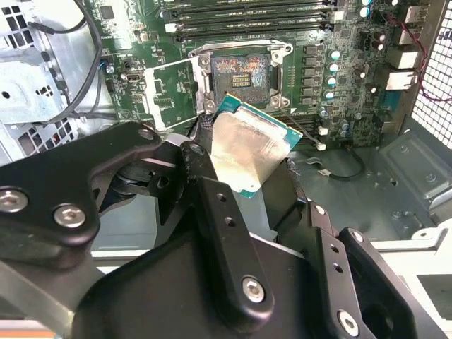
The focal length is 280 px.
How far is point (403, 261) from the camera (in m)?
0.224
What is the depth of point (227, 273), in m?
0.062
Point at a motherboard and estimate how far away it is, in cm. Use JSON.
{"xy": [306, 61], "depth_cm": 27.4}
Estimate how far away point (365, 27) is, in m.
0.260
